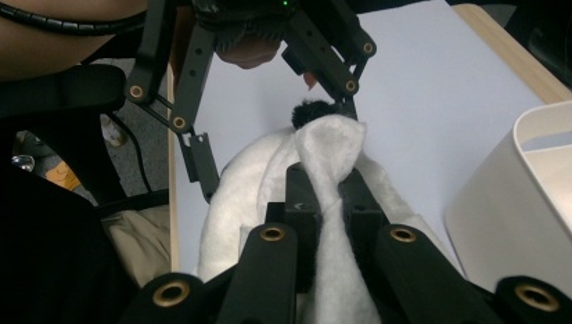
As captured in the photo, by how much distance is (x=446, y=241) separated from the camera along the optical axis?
313 mm

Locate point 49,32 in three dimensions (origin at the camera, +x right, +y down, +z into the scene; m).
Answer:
(-0.181, -0.099, 0.231)

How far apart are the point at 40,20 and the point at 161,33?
0.154 meters

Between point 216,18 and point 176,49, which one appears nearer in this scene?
point 216,18

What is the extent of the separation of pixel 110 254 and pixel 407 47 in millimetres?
536

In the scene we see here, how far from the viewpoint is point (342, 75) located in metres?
0.156

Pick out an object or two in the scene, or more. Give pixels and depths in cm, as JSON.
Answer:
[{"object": "white wipe", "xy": [335, 183], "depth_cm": 9.3}]

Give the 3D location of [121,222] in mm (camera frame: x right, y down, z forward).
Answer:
(-248, 91, 453)

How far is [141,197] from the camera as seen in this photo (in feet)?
1.841

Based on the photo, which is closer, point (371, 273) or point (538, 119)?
point (371, 273)

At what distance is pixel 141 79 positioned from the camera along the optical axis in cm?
13.2

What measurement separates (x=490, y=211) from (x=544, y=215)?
0.054 meters

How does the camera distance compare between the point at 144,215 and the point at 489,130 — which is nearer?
the point at 489,130

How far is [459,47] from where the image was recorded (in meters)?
0.487

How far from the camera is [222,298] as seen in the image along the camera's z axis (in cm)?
6.3

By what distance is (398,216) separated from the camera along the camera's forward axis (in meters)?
0.095

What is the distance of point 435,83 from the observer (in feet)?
1.454

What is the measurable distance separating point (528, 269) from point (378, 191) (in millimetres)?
176
